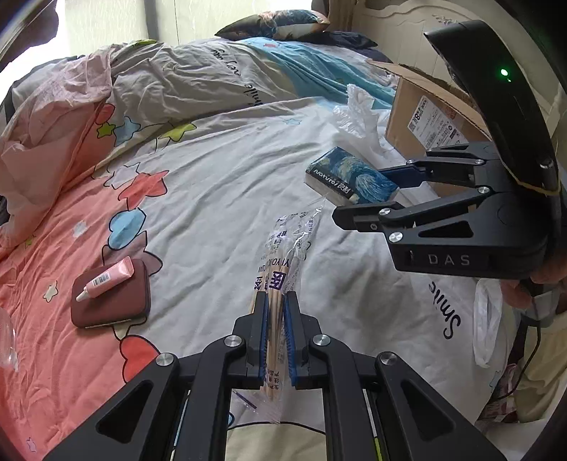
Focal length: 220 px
Estimate depth: the maroon case @ (114, 298).
A. 155 mm
B. 368 mm
C. 239 mm
-> A
Kindly provide the distance between the quilt @ (218, 183) and the tissue pack @ (349, 179).
A. 169 mm
B. 98 mm
C. 56 mm
D. 33 mm
-> A
Can you measure the cardboard box @ (422, 122) to the maroon case @ (114, 298)?
A. 240 mm
B. 460 mm
-> B
Distance of the tissue pack @ (349, 179) from the lens?
A. 312 mm
B. 156 mm
C. 1246 mm
D. 623 mm
-> B
